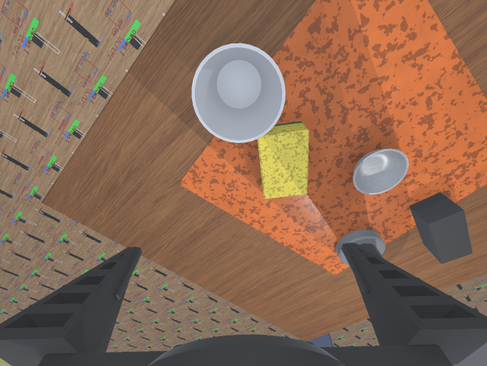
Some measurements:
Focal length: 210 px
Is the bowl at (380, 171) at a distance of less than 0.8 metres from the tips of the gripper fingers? yes
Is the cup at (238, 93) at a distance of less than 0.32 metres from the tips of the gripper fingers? yes
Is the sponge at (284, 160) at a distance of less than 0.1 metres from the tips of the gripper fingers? no
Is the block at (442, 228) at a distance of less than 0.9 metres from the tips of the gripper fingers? yes
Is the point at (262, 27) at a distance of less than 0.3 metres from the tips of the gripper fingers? yes
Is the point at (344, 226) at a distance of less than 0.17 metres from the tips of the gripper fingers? no
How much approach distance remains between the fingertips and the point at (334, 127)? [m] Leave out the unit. 0.22
